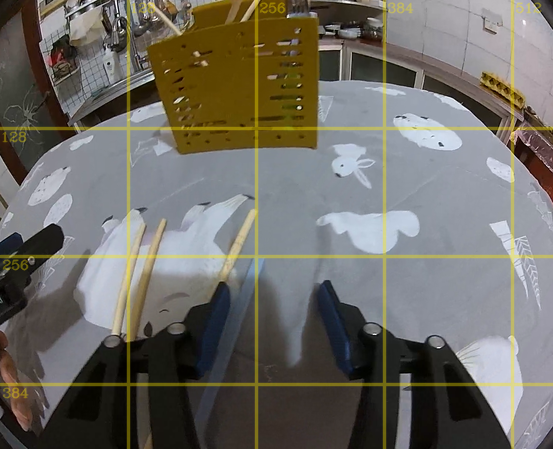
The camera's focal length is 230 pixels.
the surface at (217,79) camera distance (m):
0.168
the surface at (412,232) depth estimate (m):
0.147
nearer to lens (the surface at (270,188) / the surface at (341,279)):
surface at (341,279)
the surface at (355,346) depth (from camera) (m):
0.069
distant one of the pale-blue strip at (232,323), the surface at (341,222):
surface at (341,222)
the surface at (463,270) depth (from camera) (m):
0.122
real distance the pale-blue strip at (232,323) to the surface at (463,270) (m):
0.163
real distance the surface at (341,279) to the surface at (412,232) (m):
0.069
